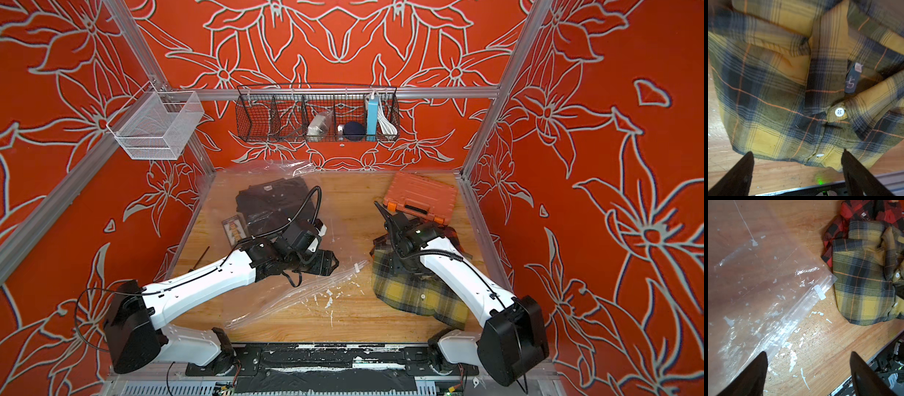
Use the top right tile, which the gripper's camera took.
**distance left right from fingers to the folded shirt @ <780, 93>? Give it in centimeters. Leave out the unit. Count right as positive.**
-2.5

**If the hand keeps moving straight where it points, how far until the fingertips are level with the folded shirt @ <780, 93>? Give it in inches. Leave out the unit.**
2.5

